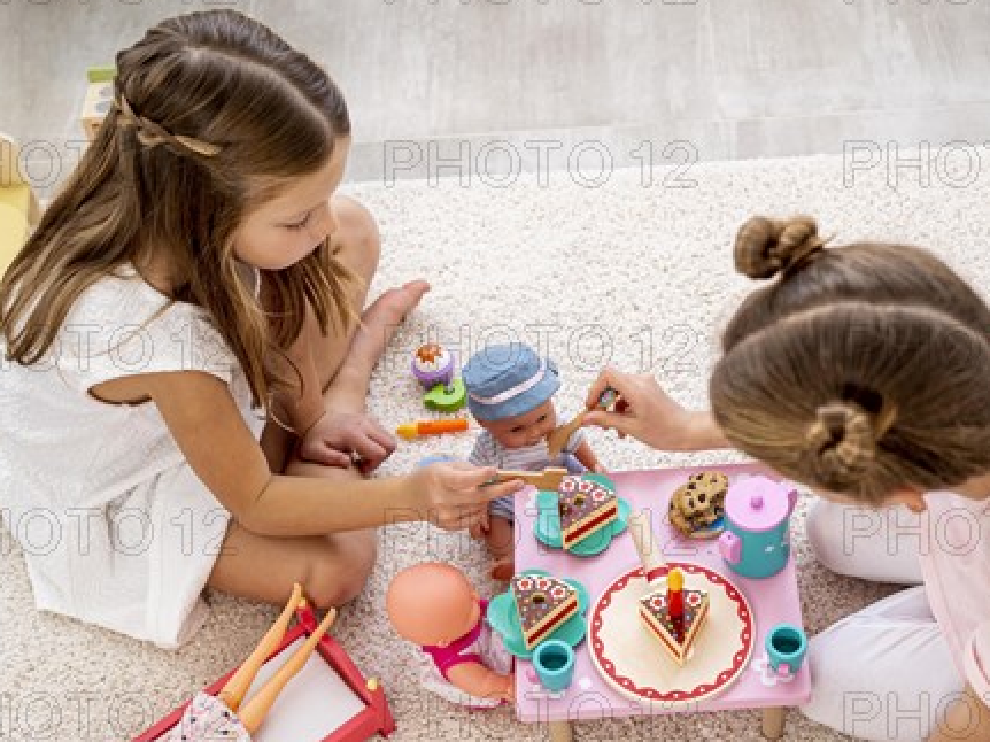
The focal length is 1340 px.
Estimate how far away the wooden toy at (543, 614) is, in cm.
118.9
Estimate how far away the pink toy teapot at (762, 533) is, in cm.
119.7
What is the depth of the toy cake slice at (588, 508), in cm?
124.0
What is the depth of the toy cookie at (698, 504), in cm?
124.7
